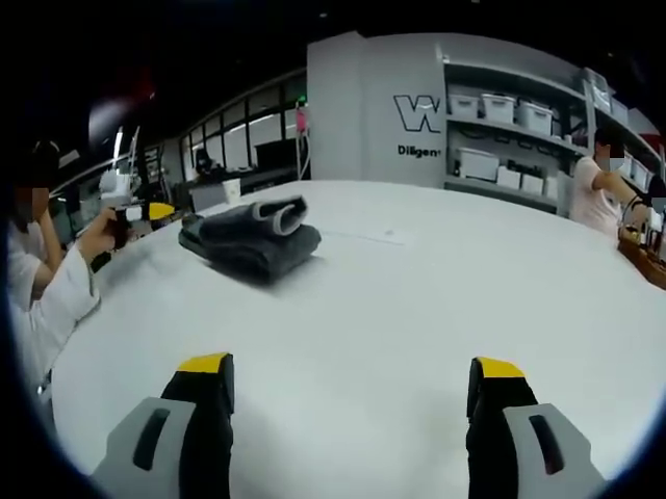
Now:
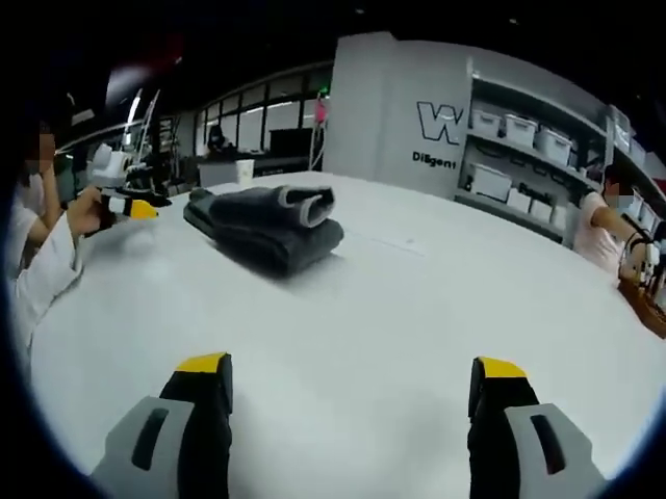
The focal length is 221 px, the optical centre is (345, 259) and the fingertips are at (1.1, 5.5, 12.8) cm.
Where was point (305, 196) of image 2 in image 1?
[276, 208]
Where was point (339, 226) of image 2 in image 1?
[315, 230]
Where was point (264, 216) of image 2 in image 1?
[244, 231]
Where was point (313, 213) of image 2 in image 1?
[287, 222]
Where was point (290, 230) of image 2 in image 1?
[266, 240]
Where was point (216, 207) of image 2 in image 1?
[204, 229]
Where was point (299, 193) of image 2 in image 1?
[271, 206]
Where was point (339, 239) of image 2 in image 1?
[317, 242]
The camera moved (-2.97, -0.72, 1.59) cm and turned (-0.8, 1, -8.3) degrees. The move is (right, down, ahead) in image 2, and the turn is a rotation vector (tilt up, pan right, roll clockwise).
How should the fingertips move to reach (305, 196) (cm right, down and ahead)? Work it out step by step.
In image 1: (276, 208)
Lens distortion: too large to triangulate
Depth ~ 22.3 cm
Right of the camera ~ -4.3 cm
Down from the camera ~ -6.6 cm
Offset = (right, down, depth) - fingertips = (-4.3, -6.6, 22.3) - (1.1, 5.5, 12.8) = (-5.4, -12.1, 9.5) cm
Would closing now pinch that exact spot? no
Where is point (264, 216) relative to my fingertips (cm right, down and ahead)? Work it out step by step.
In image 1: (244, 231)
Lens distortion: too large to triangulate
Depth ~ 21.6 cm
Right of the camera ~ -8.4 cm
Down from the camera ~ -4.4 cm
Offset = (right, down, depth) - fingertips = (-8.4, -4.4, 21.6) - (1.1, 5.5, 12.8) = (-9.5, -9.9, 8.8) cm
Would closing now pinch that exact spot? no
